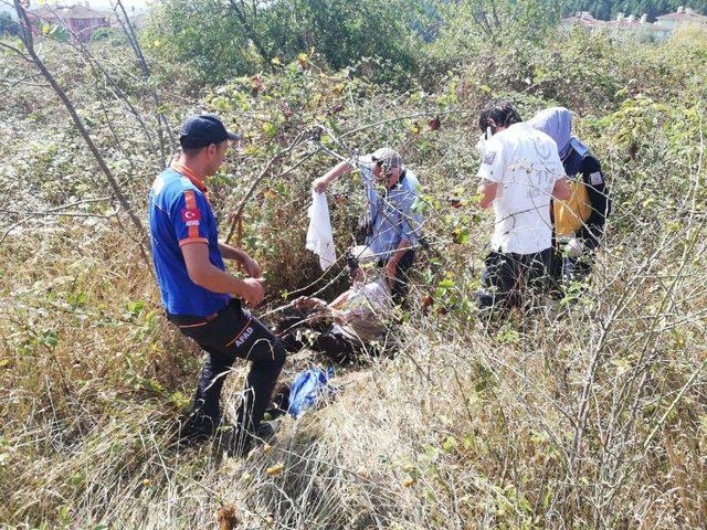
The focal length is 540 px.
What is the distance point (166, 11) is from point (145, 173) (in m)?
7.30

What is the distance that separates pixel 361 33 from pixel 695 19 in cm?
2626

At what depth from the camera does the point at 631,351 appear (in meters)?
2.03

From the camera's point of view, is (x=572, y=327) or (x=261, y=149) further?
(x=261, y=149)

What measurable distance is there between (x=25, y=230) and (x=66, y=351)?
141 cm

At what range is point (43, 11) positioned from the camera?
130 inches

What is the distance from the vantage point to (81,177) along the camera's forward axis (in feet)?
14.4

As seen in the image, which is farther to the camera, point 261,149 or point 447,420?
point 261,149

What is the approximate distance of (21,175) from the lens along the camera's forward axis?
443cm

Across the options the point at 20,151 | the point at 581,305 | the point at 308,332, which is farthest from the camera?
the point at 20,151

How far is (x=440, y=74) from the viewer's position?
10141 millimetres

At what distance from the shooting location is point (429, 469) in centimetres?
192

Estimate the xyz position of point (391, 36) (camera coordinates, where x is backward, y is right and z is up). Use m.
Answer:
(-10.12, 0.71, 4.27)

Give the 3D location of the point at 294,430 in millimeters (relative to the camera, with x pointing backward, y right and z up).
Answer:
(-2521, -276, -771)

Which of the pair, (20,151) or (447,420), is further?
(20,151)

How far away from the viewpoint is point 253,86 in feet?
12.8

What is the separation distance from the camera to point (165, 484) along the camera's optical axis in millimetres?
2350

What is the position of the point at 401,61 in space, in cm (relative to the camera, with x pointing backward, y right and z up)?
(-1013, 90, 382)

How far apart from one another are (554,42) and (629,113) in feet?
29.7

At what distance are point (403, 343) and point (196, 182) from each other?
1264 mm

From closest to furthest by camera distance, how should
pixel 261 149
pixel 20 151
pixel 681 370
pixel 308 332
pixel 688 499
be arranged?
1. pixel 688 499
2. pixel 681 370
3. pixel 308 332
4. pixel 261 149
5. pixel 20 151

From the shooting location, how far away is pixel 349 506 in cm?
204

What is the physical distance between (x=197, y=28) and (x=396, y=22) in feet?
11.8
